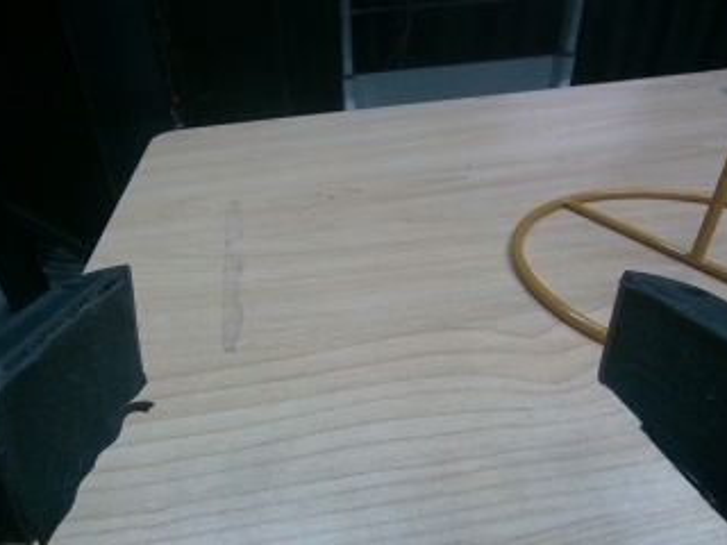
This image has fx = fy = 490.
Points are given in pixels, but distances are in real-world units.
* **the point at 239,325 distance from the point at 630,437:** 149 mm
* **more distant of the point at 678,380 / the point at 480,416:** the point at 480,416
* **depth gap the point at 239,325 vs the point at 630,437:** 52 mm
* **further back: the point at 696,21 or the point at 489,275:** the point at 696,21
* **the point at 662,21 z-depth:** 2155 mm
